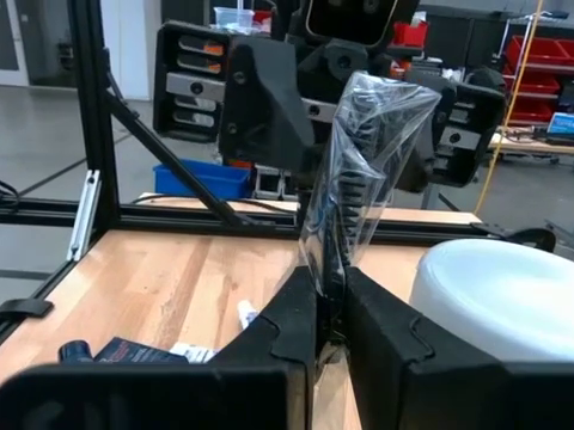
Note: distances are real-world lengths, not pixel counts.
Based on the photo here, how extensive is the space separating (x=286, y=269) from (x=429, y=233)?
0.300 meters

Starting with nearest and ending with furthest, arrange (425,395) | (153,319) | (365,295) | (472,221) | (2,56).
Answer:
(425,395) → (365,295) → (153,319) → (472,221) → (2,56)

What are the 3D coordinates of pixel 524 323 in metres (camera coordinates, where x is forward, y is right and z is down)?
(0.171, 0.106, 0.048)

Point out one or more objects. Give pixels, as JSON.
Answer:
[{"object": "clear sachet", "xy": [362, 155]}]

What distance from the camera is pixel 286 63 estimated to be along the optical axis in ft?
0.593

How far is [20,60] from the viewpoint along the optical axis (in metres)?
5.184

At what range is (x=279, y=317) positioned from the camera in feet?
0.242

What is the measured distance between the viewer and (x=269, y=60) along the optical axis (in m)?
0.177

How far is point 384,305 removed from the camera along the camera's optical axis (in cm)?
7.9

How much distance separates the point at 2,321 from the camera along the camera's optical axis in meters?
0.447

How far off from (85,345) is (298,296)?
38.3 cm

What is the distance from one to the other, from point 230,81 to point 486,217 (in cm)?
326.3

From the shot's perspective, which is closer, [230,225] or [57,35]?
[230,225]

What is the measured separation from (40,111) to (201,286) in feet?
18.193

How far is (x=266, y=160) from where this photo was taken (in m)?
0.176

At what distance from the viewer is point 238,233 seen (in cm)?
68.7

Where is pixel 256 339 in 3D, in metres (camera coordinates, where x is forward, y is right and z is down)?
(0.065, -0.005, 0.021)
